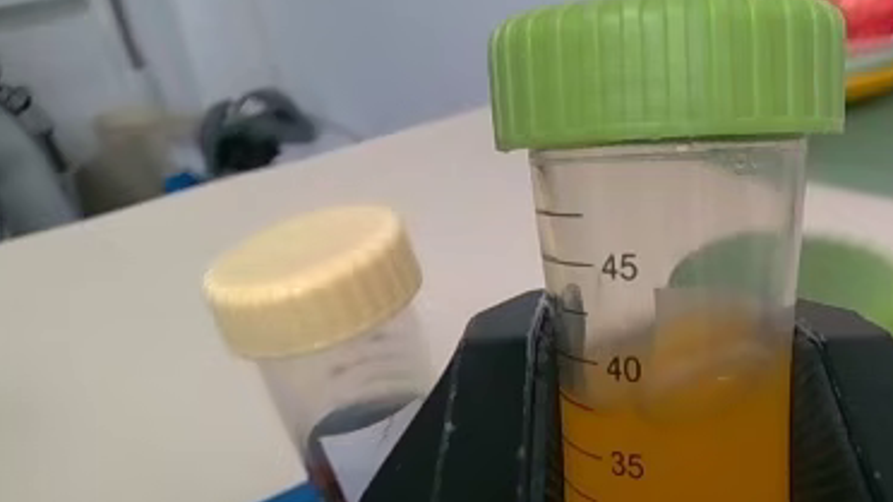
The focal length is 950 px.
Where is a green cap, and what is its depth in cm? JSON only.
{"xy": [666, 63], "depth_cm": 7.3}
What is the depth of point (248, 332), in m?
0.15
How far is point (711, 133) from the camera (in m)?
0.07
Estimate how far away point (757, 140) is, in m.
0.08
